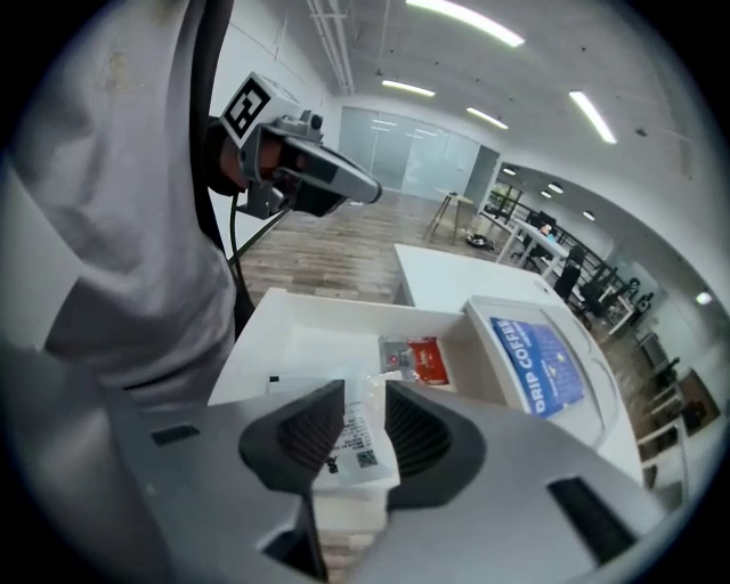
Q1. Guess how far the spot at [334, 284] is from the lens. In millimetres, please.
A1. Approx. 1400 millimetres

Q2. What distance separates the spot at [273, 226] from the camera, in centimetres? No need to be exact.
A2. Approx. 202 centimetres

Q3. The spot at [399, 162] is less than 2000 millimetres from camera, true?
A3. No

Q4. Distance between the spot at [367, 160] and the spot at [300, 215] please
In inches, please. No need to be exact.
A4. Approx. 129 inches

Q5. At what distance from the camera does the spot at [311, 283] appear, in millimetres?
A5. Approx. 1368 millimetres

